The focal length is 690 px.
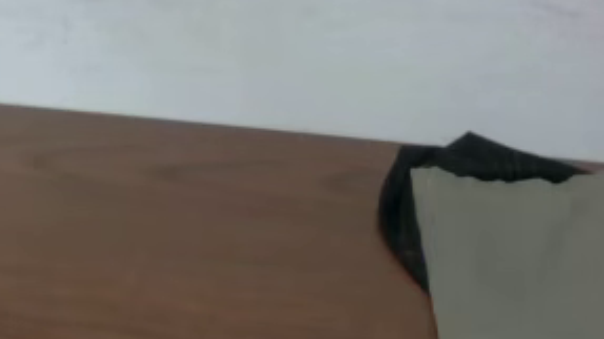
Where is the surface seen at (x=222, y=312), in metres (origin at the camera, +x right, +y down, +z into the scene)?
(-0.046, 0.081, 0.380)

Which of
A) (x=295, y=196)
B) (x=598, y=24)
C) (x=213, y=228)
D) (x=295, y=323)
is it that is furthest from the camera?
(x=598, y=24)

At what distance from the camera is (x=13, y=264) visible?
1.318 ft

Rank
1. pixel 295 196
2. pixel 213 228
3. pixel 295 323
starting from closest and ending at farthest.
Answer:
pixel 295 323 → pixel 213 228 → pixel 295 196

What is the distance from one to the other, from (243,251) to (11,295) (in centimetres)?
14.5

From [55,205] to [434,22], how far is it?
1.070 feet

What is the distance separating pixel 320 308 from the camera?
1.289 ft

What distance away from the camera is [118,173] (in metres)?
0.519

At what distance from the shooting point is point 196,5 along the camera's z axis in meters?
0.572

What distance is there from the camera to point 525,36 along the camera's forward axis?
0.566 metres

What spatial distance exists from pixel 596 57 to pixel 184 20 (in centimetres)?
33.1

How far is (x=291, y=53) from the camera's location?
58.3cm

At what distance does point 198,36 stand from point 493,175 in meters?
0.264

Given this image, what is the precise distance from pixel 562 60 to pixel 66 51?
0.415 meters

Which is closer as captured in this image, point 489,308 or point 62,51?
point 489,308

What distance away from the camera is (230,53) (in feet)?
1.925

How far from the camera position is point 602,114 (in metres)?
0.588

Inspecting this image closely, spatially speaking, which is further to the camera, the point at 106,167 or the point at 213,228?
the point at 106,167

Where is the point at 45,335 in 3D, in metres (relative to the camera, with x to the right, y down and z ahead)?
(-0.137, 0.089, 0.347)

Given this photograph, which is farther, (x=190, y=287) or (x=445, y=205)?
(x=445, y=205)

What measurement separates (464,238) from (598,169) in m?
0.203

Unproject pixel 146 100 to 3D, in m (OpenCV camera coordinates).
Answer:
(-0.141, -0.062, 0.610)

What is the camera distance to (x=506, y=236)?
455mm
